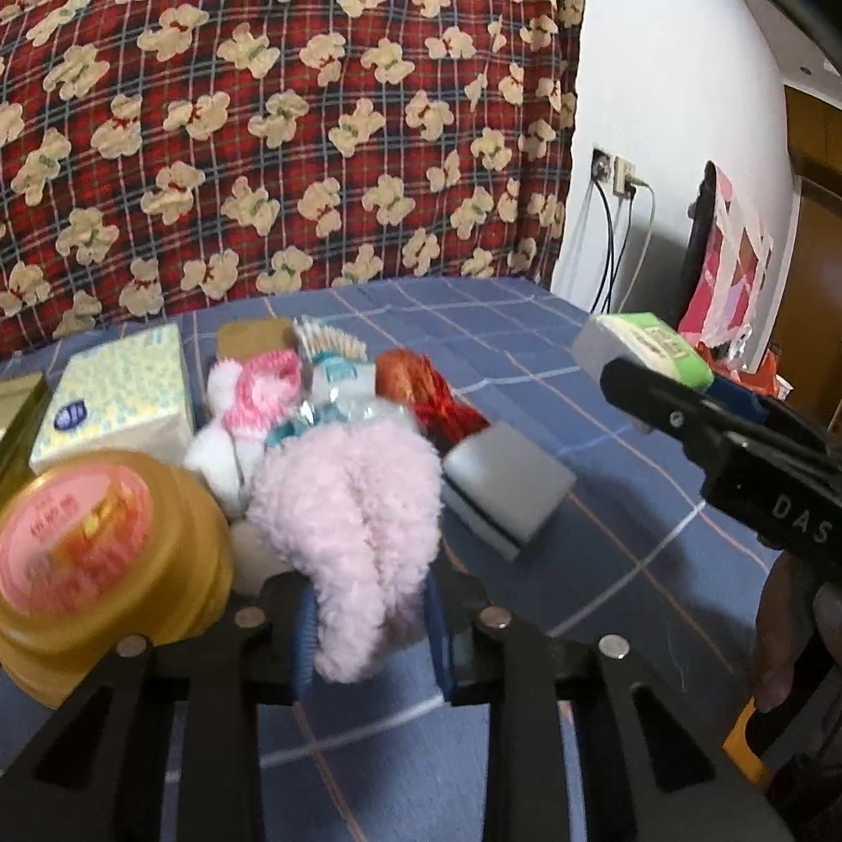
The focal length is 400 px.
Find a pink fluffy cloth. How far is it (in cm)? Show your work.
Pixel: (346, 501)
Edge pixels: (316, 428), (412, 641)
Size in pixels = √((412 - 316)² + (641 - 428)²) = 234 px
Physical size ≈ 6.5 cm
Depth = focal length × physical size / size in pixels = 400 × 6.5 / 234 = 11.1 cm
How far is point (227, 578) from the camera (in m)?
0.13
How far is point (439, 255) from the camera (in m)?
0.55
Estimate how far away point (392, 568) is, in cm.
9.7
